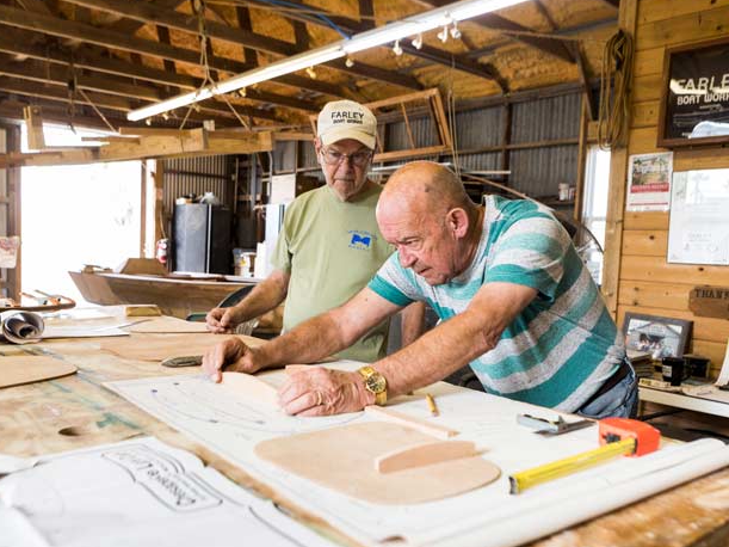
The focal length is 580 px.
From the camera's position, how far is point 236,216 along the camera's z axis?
1384 centimetres

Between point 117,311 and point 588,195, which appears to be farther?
point 588,195

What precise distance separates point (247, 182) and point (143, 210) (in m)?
2.59

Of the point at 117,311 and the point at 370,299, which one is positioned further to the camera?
the point at 117,311

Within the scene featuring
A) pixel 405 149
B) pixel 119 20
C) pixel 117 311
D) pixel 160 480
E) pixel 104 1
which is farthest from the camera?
pixel 405 149

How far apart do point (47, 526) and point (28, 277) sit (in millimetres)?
14484

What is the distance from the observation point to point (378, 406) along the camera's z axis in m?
1.15

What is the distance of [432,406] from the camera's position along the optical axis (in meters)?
1.15

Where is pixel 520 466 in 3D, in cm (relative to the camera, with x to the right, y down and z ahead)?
(22, 28, 83)

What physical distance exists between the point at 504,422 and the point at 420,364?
0.25 metres

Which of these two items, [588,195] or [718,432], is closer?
[718,432]

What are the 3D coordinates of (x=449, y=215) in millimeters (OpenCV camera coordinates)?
(218, -149, 1494)

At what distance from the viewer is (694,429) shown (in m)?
2.69

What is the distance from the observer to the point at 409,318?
235 centimetres

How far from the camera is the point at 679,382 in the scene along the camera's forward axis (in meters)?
2.74

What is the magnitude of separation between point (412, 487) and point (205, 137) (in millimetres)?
2519

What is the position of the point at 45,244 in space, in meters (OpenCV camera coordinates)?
(-7.35, -0.67, 13.33)

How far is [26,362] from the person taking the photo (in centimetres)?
145

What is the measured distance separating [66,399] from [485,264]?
1.05 meters

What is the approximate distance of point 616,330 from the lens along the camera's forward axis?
1.62m

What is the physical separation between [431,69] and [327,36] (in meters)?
1.76

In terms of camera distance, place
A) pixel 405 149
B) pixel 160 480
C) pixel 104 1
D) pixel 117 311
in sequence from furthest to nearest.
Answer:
pixel 405 149, pixel 104 1, pixel 117 311, pixel 160 480

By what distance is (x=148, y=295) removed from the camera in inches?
187
